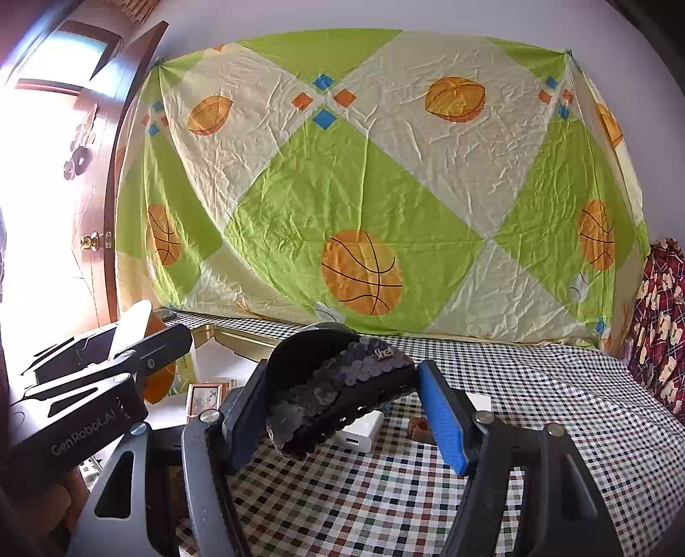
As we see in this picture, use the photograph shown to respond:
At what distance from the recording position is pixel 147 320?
12.2cm

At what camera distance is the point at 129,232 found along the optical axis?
1.841ft

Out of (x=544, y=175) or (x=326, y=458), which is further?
(x=544, y=175)

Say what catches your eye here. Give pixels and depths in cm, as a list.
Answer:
- black sequined hair clip (342, 377): 10.4 cm

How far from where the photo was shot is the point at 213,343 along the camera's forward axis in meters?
0.39

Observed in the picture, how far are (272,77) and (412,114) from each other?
330mm

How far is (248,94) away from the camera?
44.4 centimetres

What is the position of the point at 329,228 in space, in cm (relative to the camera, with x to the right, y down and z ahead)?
(-3.0, -12.3, 47.8)

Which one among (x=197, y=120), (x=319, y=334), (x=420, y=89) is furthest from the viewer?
(x=197, y=120)

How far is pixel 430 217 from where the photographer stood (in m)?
0.44

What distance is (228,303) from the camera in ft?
1.88

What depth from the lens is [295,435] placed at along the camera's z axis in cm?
8.9

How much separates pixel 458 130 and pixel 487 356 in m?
0.43

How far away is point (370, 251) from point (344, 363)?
1.263ft

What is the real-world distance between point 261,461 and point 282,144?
527mm

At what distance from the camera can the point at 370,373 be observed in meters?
0.10

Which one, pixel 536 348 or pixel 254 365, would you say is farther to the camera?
pixel 536 348

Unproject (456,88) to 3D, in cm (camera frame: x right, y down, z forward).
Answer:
(22.7, -42.4, 38.1)
